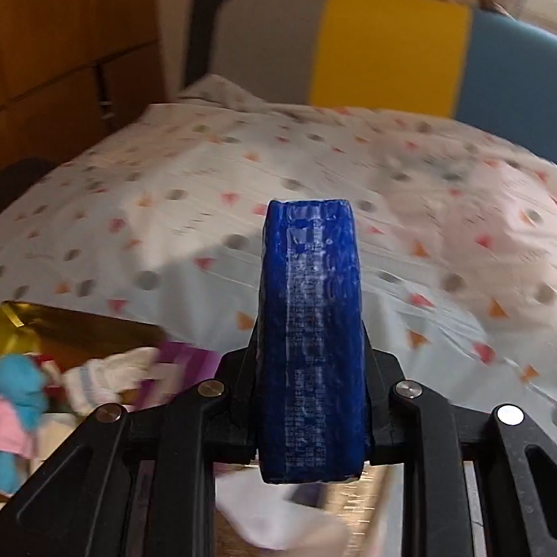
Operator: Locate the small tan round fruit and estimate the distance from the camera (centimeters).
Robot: I can't tell, because I don't see any small tan round fruit.
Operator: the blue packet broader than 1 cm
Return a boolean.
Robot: True
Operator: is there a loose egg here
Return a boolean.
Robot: False
